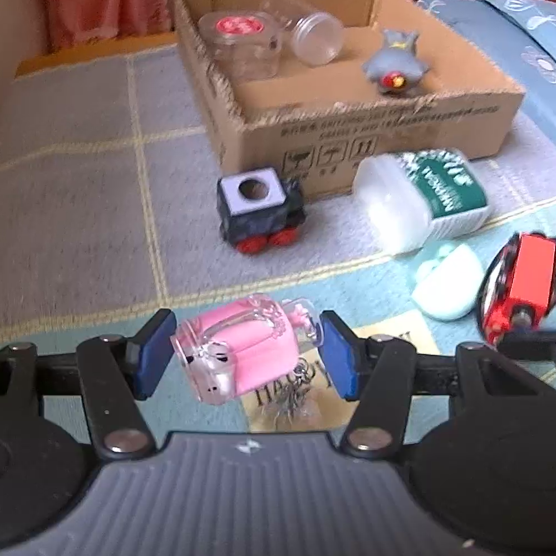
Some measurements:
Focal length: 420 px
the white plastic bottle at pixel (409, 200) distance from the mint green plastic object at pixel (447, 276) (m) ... 0.053
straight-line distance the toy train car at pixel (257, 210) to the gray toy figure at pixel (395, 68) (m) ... 0.194
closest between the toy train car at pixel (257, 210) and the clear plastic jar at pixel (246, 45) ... toy train car
